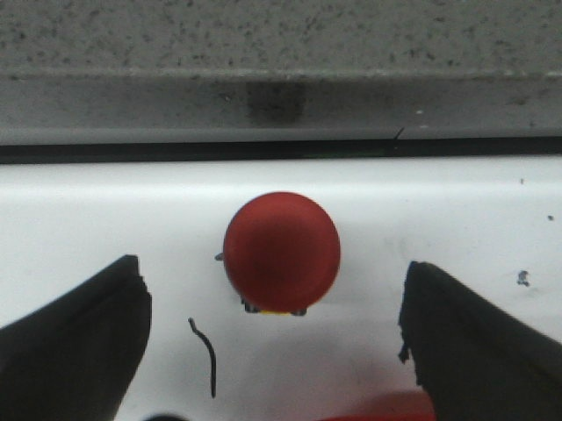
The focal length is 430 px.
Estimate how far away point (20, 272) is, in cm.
20.5
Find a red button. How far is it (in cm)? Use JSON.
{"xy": [281, 253], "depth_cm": 13.7}
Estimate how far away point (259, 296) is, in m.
0.133
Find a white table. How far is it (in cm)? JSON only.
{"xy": [89, 211], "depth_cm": 21.5}
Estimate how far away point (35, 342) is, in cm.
6.8
